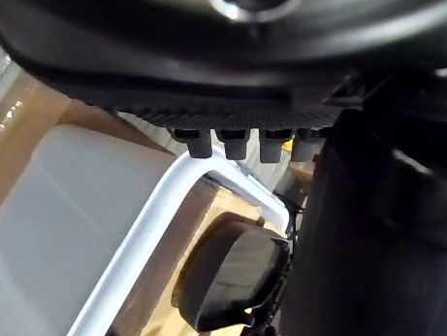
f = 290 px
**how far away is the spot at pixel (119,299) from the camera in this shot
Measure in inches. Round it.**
Roughly 12 inches

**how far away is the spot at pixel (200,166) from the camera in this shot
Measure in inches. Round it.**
Roughly 12 inches

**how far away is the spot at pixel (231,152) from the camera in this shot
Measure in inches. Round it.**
Roughly 6 inches

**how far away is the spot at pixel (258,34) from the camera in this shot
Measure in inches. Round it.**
Roughly 2 inches

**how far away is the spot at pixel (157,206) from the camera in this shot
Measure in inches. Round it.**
Roughly 11 inches

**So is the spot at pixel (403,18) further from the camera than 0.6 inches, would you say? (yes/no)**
Yes

